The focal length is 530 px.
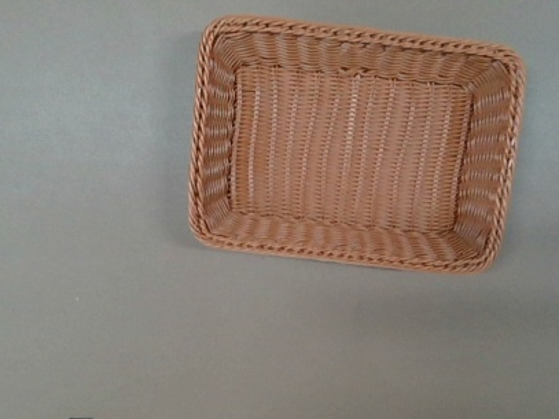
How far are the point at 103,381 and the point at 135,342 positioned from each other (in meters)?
0.067

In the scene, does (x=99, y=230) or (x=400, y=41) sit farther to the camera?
(x=99, y=230)

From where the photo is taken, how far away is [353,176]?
2.089 feet

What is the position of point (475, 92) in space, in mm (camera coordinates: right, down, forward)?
(224, -132, 614)

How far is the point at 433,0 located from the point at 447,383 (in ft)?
1.511

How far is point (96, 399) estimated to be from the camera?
668 mm

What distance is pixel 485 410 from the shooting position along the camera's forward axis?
2.161 ft

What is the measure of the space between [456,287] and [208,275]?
306mm

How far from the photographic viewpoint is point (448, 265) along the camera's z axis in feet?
1.921

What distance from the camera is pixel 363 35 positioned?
1.861 feet

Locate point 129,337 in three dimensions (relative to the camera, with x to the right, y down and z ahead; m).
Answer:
(-0.188, 0.161, 0.660)

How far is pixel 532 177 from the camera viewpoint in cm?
63.5

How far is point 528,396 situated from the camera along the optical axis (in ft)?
2.153

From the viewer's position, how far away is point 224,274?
651 millimetres

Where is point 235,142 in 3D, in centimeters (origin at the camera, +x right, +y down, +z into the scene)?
(-5.1, -7.8, 63.4)

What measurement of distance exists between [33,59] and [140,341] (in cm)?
35.8

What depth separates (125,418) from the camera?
669 millimetres

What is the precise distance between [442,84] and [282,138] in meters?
0.195

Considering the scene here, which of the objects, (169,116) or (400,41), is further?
(169,116)

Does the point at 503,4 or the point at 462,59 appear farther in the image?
the point at 503,4

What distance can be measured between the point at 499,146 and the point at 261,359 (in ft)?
1.228
